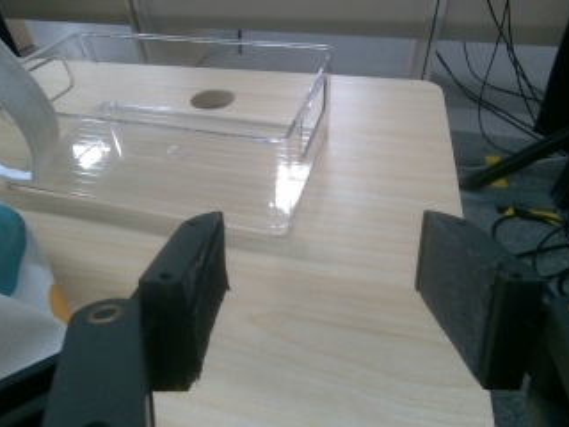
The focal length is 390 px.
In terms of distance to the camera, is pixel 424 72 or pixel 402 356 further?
pixel 424 72

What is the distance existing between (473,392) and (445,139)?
235 millimetres

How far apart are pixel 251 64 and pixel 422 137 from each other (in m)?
0.181

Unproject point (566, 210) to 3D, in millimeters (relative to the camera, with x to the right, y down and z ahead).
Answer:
(854, -8, 1156)

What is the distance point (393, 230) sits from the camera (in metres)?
0.273

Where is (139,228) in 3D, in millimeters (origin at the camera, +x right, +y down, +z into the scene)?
(-107, 11, 287)

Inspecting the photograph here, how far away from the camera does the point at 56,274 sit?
0.259m

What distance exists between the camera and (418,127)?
14.65 inches

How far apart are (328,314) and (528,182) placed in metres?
1.310

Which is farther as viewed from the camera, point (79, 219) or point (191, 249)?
point (79, 219)

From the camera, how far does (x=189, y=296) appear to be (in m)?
0.072

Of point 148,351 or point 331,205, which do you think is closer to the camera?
point 148,351

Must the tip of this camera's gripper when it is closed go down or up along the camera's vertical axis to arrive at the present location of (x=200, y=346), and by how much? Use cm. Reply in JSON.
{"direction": "down", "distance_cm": 1.9}

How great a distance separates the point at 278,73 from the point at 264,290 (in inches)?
8.97

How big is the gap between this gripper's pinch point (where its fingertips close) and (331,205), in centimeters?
18.4

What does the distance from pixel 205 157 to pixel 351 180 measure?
12.4 cm

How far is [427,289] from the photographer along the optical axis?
9.6 centimetres

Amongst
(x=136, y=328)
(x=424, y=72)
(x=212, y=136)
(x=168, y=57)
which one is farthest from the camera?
(x=424, y=72)

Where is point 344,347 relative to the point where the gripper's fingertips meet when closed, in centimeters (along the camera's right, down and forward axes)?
(2.3, 6.6, 9.7)

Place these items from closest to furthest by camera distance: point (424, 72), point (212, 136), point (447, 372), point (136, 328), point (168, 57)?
1. point (136, 328)
2. point (447, 372)
3. point (212, 136)
4. point (168, 57)
5. point (424, 72)

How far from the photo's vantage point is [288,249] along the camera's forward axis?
263 millimetres

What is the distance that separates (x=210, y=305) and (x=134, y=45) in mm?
378

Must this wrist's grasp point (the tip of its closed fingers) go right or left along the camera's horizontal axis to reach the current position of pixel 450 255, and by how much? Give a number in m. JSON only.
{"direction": "right", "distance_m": 0.027}

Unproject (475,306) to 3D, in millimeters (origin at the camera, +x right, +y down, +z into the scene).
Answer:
(38, 18, 75)

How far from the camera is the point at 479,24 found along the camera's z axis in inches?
51.23

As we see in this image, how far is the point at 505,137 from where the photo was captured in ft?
4.828

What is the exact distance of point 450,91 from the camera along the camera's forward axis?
1.763m
